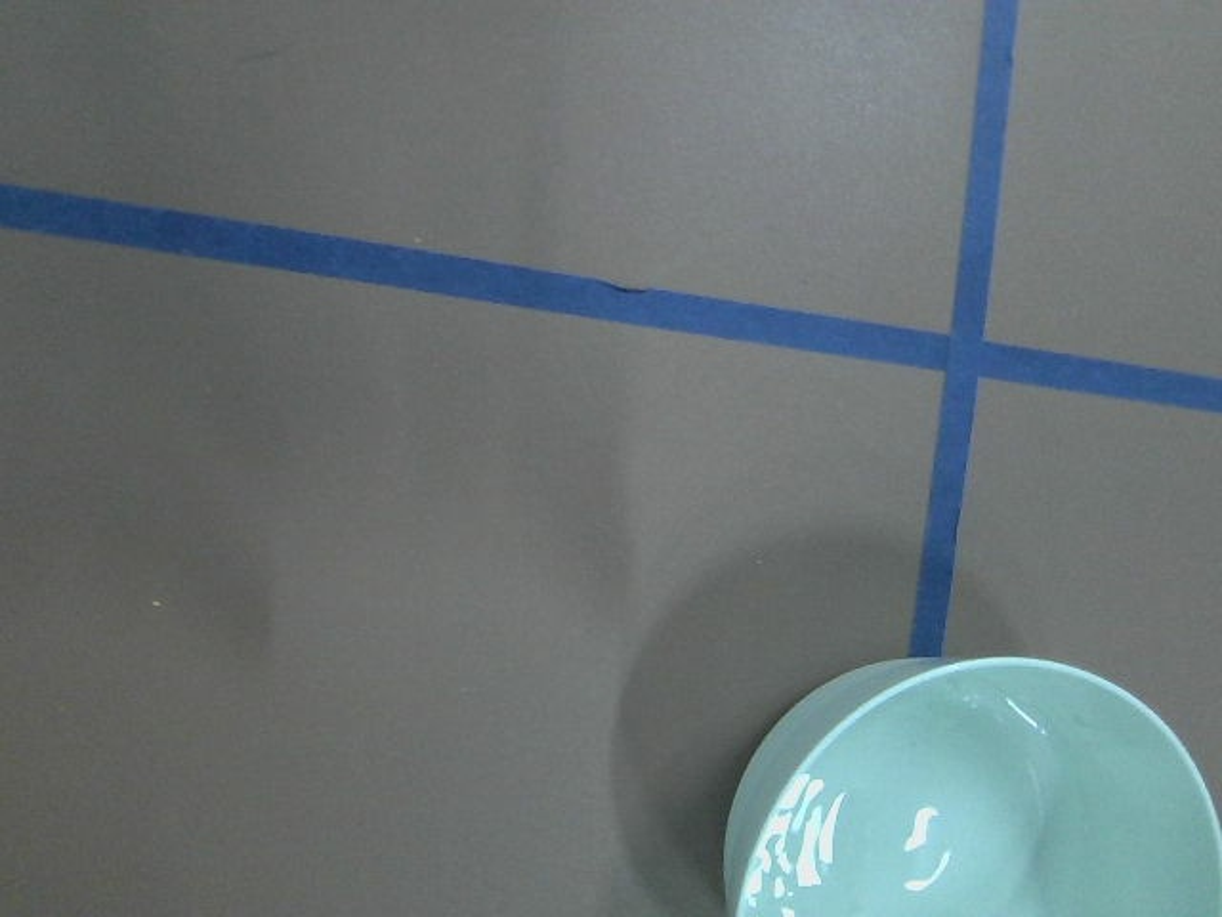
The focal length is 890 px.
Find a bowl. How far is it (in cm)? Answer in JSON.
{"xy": [1007, 788], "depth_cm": 24.0}
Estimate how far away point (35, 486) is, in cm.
20.6
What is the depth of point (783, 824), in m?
0.231
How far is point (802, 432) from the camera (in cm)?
23.4
